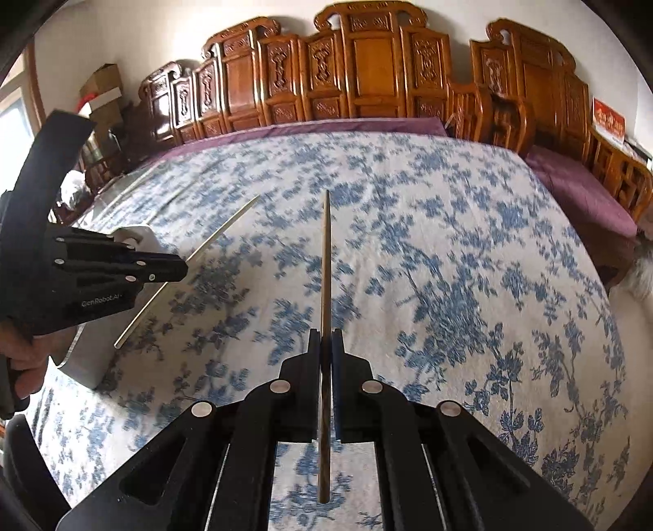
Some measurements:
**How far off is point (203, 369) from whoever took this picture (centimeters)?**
18.1 centimeters

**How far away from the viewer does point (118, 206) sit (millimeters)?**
495 millimeters

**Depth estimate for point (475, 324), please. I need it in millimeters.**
176 millimeters

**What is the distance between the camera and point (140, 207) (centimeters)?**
43.7 centimeters

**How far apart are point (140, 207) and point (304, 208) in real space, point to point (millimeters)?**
414 millimeters

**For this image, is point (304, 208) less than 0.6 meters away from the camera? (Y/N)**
Y

